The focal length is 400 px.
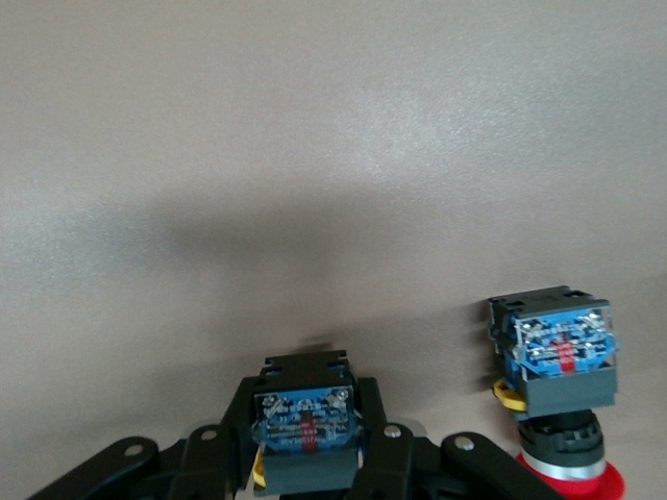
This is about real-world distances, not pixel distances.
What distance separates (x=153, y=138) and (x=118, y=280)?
0.198 feet

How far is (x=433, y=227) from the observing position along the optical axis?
159mm

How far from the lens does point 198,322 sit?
0.552ft

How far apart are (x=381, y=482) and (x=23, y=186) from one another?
17.2cm

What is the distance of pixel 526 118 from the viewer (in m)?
0.15

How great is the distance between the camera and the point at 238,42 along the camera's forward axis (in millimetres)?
149

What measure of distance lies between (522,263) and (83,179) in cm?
17.8

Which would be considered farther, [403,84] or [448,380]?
[448,380]

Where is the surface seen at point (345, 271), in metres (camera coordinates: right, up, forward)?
(0.004, -0.008, 0.163)

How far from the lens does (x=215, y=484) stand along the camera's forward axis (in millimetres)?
87

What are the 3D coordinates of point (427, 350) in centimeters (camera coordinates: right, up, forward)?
(3.8, -4.1, 16.8)

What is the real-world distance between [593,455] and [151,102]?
209mm

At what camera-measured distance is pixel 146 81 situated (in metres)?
0.15

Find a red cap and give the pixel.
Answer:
(607, 486)

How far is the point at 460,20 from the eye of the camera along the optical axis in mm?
146

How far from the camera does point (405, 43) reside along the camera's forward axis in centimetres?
14.7

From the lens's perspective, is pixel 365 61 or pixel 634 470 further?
pixel 634 470
